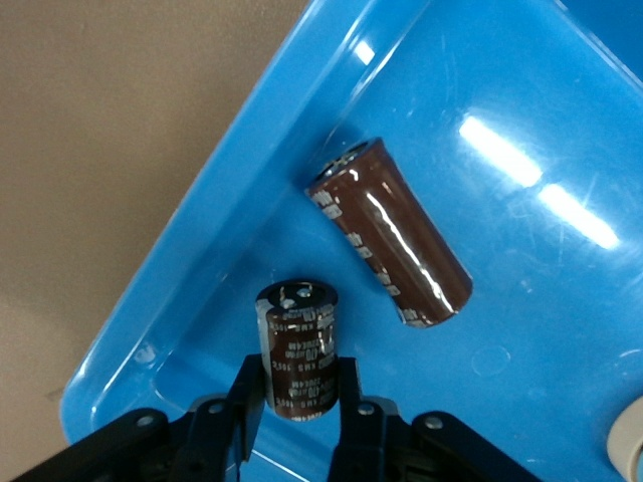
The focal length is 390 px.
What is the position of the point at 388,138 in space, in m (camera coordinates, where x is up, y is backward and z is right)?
(0.037, -0.135, 0.022)

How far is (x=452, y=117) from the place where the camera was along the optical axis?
13.2 cm

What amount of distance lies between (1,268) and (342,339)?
0.474 ft

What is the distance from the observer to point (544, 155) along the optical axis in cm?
13.6

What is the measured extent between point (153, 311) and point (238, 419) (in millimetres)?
44

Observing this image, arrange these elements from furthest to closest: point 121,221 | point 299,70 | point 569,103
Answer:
point 121,221
point 569,103
point 299,70

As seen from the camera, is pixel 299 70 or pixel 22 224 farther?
pixel 22 224

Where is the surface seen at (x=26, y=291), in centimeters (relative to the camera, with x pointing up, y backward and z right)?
(-2.0, -16.3, -12.6)

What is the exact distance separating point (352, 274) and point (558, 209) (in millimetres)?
80

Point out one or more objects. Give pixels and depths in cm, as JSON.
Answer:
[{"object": "tray floor", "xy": [522, 322], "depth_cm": 15.9}, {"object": "short dark brown capacitor", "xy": [299, 332], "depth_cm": 13.2}, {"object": "longer brown capacitor", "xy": [392, 235], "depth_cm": 12.0}]

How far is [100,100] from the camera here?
5.34 inches

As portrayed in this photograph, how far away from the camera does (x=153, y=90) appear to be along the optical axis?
13.4 cm

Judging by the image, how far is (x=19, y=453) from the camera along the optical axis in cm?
19.5

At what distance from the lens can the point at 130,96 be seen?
0.135m

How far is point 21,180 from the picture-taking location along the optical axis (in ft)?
0.480

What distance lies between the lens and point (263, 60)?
0.129 m

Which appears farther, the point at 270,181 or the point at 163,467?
the point at 270,181

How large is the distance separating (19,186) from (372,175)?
0.441 ft
